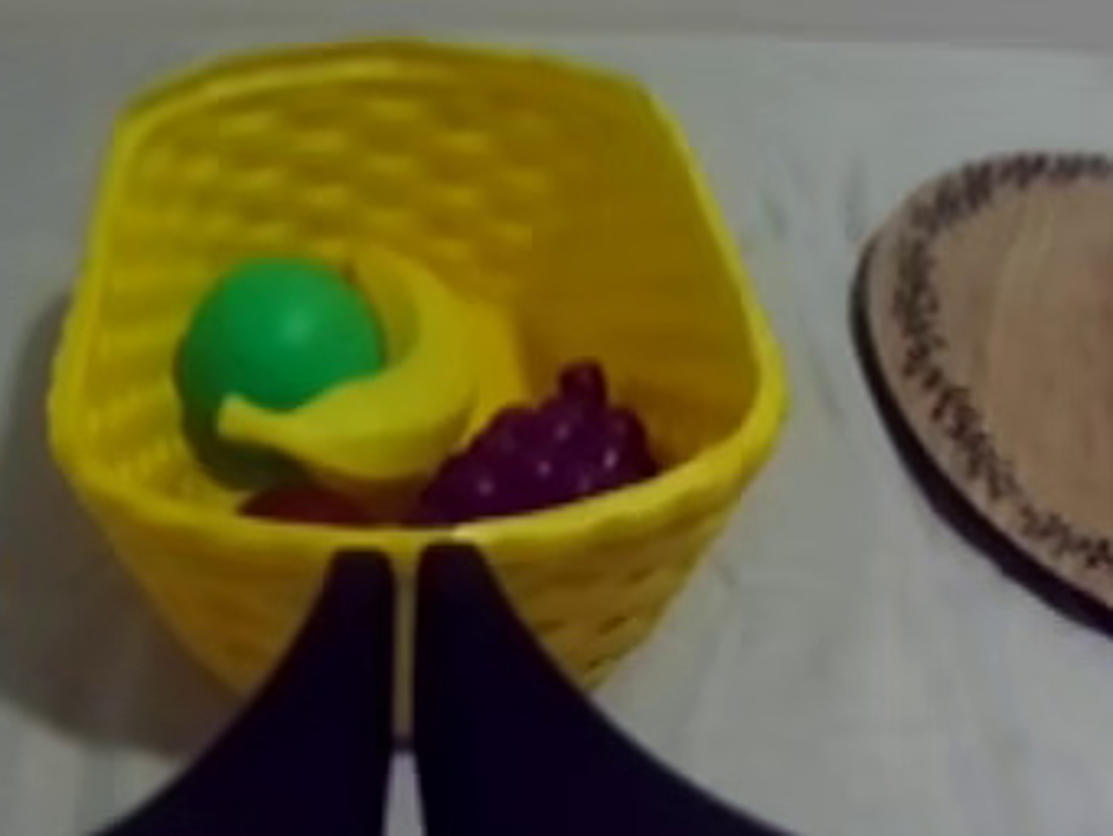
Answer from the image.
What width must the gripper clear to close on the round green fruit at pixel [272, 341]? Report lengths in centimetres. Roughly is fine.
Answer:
About 6 cm across.
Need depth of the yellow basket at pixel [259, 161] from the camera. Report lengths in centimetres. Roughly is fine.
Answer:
It's about 46 cm away.
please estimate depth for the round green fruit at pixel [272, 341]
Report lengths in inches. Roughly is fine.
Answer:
It's about 16 in away.
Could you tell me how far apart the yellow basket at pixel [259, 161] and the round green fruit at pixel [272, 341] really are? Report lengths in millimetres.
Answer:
Straight line: 87 mm.
